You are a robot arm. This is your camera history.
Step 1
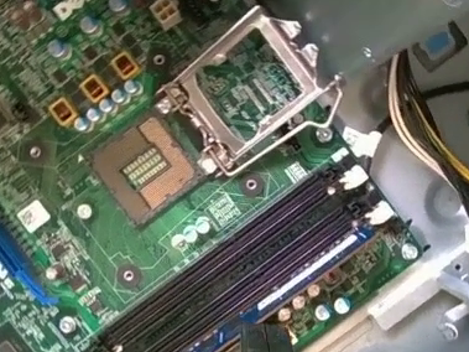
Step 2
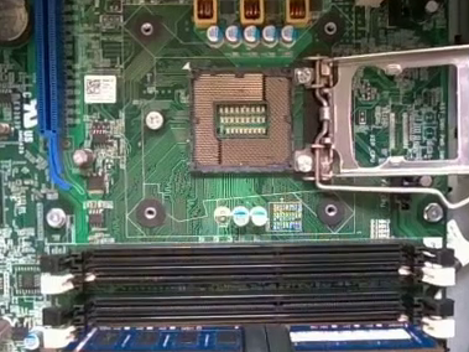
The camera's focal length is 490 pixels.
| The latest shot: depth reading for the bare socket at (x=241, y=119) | 0.202 meters |
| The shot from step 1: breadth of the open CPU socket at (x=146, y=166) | 0.041 meters |
